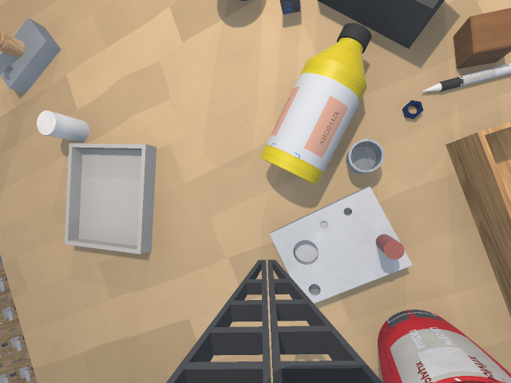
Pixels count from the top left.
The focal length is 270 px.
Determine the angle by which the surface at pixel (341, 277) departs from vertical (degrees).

90

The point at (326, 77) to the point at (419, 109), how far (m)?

0.111

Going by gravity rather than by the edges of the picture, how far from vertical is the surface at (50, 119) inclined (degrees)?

89

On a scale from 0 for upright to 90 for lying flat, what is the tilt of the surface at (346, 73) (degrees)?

69

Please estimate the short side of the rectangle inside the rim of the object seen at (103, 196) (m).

0.112

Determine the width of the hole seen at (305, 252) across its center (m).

0.027

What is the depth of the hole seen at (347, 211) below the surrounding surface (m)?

0.015

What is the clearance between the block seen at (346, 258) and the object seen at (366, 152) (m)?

0.014

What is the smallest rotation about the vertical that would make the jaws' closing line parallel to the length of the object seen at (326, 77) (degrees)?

62

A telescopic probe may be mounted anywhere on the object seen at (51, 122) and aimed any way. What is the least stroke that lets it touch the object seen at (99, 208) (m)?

0.006

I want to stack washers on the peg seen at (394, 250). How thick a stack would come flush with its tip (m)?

0.037

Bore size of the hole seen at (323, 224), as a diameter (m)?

0.008

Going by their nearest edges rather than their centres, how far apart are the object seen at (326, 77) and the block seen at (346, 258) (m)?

0.025

